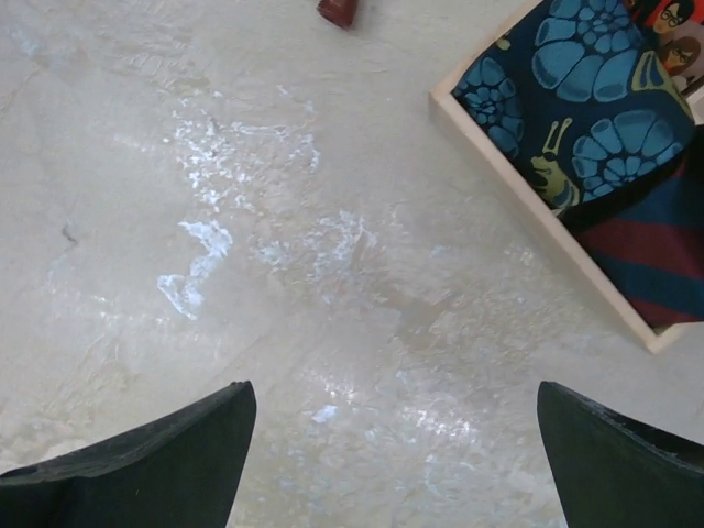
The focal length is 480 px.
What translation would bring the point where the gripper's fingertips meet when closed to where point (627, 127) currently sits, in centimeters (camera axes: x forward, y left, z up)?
(2.5, -9.1, 9.0)

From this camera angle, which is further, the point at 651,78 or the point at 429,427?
the point at 429,427

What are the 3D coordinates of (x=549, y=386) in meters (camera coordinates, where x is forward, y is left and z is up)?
(0.132, -0.057, -0.035)

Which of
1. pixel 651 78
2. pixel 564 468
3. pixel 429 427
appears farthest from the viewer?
pixel 429 427

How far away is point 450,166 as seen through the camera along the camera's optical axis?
0.27m

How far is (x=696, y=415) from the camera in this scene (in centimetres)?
25.2

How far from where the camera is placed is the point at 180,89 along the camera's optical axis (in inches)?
11.35

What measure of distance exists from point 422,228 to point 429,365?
0.08 m

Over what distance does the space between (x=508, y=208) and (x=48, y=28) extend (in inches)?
11.33

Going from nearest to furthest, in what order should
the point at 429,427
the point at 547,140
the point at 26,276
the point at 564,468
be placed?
the point at 564,468, the point at 547,140, the point at 429,427, the point at 26,276

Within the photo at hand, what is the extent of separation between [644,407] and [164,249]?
0.30 meters

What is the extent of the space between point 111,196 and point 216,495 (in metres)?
0.24

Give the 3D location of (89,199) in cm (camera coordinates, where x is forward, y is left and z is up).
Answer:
(30.4, 15.7, 3.9)

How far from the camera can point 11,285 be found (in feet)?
1.04

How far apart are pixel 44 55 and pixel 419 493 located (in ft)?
1.13

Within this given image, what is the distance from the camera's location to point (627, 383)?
25.8 cm

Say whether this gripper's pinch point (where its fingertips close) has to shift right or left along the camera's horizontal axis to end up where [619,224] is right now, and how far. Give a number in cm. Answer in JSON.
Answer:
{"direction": "right", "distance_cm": 9.9}

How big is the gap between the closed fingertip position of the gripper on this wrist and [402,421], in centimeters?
14.9

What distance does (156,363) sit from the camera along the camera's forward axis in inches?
12.02

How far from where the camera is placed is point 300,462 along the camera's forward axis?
0.968 ft

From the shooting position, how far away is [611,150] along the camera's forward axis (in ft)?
0.58

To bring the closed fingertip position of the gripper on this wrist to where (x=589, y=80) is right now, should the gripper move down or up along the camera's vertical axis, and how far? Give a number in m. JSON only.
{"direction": "up", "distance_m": 0.106}

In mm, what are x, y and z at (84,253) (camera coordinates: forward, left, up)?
(307, 162, 6)

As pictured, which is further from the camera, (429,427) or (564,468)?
(429,427)

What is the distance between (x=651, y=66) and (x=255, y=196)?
208 millimetres

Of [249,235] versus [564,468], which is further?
[249,235]

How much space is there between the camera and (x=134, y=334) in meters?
0.31
